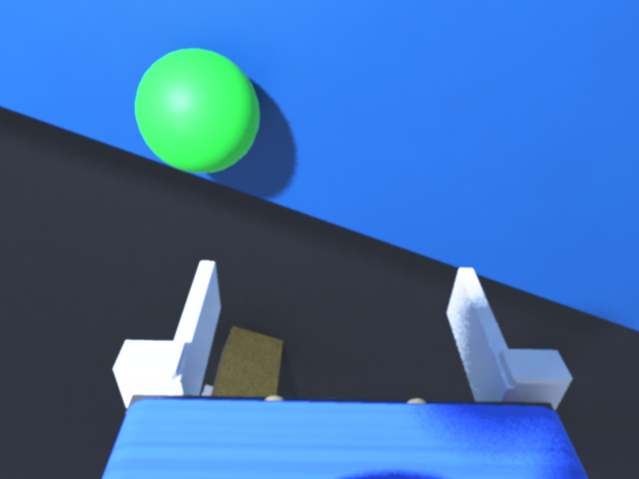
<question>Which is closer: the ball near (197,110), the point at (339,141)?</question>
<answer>The closer one is the ball near (197,110).</answer>
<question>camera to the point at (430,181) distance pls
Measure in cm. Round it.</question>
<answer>The depth is 34 cm.</answer>
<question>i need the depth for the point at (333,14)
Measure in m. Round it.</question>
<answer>I'd say 0.28 m.</answer>
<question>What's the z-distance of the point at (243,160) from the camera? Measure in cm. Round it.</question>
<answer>34 cm from the camera.</answer>
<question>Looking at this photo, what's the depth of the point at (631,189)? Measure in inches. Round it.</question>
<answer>About 13 in.</answer>
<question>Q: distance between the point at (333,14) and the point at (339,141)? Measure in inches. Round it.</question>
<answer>I'd say 3 in.</answer>
